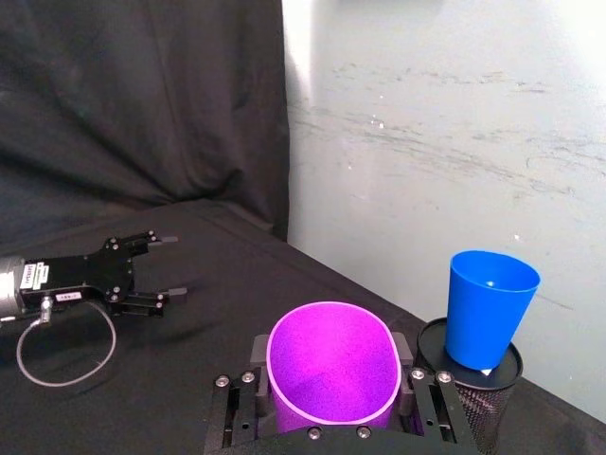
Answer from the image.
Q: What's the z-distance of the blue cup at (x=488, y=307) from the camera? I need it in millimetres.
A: 267 mm
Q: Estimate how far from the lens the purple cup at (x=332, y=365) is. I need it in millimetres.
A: 169 mm
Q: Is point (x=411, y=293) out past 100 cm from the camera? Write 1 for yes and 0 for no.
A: 0
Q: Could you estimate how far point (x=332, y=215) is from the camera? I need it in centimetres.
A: 100.8 cm
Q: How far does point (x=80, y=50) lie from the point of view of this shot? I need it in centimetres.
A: 63.6 cm
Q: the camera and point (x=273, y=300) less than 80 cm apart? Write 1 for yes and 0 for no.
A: 1
